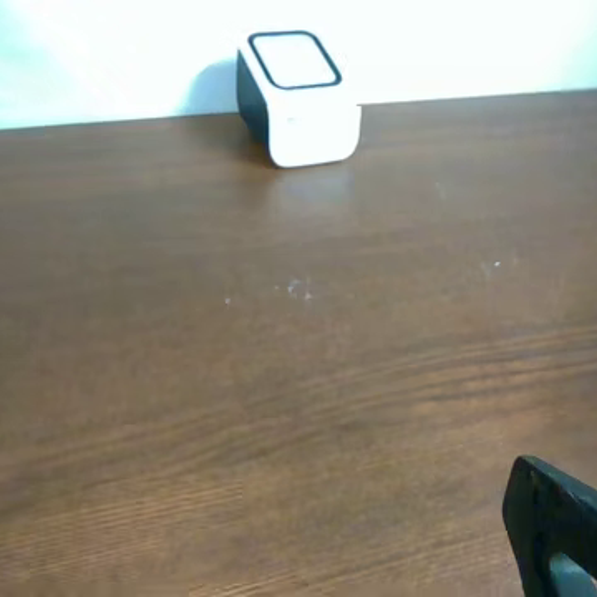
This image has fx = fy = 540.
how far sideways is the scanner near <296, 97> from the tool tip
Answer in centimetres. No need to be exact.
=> right by 4 centimetres
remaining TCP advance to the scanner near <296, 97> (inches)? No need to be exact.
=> approximately 17 inches
